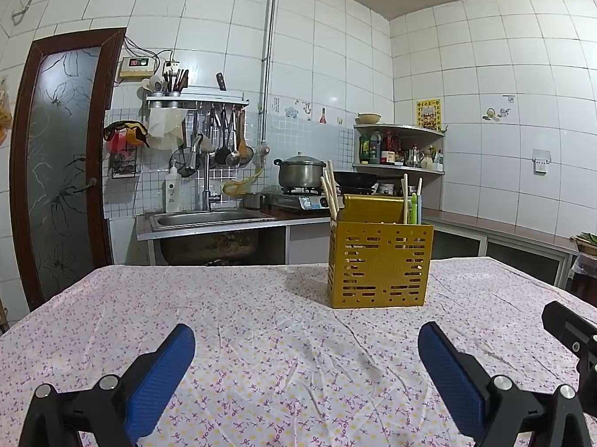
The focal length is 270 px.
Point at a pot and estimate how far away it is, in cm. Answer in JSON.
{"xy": [301, 171], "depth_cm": 134.2}
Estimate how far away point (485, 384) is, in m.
0.062
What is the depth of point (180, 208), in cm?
133.6
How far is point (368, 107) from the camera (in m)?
2.000
